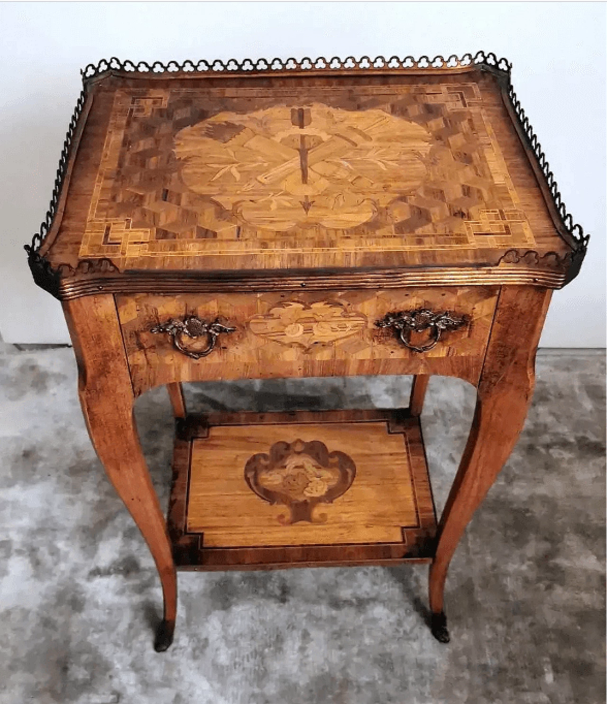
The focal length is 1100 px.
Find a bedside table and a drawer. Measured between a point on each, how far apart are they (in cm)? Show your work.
Bedside table: at (305, 293), depth ≈ 102.9 cm
Drawer: at (305, 333), depth ≈ 105.9 cm
Offset across the image ≈ 3.8 cm
Depth offset = 105.9 − 102.9 = 3.0 cm
Straight-line distance = √(offset across the image² + depth offset²) = √(3.8² + 3.0²) = 4.8 cm
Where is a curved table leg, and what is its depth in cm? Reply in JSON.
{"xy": [491, 425], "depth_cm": 114.5}
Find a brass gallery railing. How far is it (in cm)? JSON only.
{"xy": [308, 68], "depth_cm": 129.1}
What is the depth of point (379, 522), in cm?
142.7
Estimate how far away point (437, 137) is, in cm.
117.1
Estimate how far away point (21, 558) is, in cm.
151.5
